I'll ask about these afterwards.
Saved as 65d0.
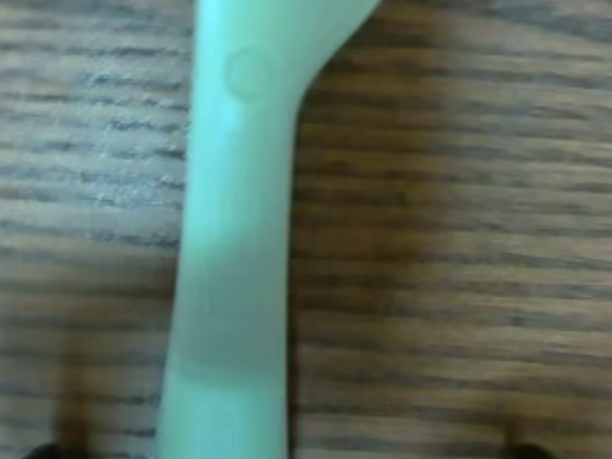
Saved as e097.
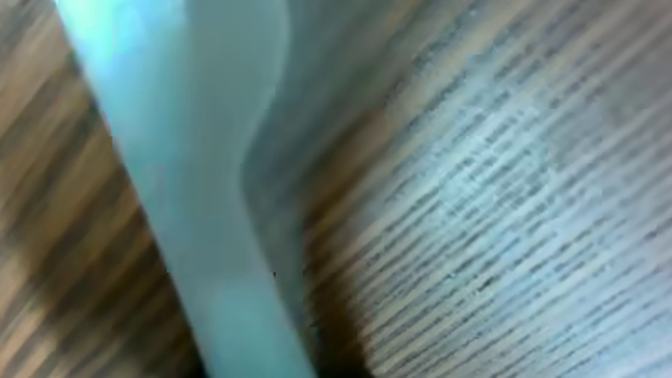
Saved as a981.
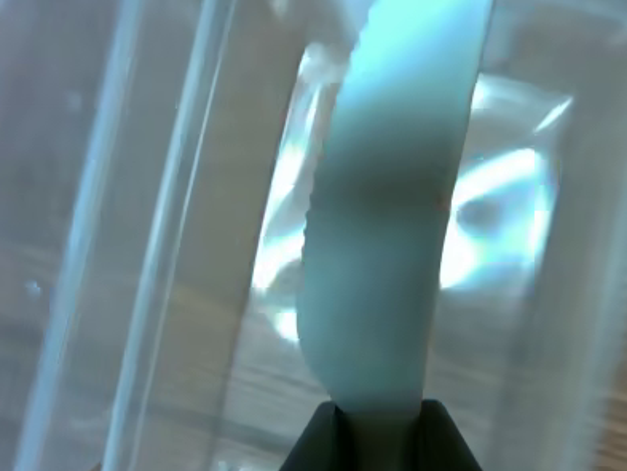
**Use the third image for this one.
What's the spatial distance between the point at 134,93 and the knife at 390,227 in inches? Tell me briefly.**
Approximately 11.4 in.

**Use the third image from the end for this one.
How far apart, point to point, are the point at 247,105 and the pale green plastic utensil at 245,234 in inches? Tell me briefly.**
Just about 0.6 in.

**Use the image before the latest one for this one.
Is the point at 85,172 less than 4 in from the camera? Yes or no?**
yes

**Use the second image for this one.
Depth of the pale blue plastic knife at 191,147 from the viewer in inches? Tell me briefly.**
About 2.7 in from the camera.

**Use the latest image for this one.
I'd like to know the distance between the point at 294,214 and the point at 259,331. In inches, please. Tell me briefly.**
Straight line: 2.8 in.

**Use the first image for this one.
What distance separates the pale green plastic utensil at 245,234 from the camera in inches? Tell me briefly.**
Roughly 3.3 in.

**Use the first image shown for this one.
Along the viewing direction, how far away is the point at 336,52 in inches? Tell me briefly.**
I'd estimate 3.1 in.

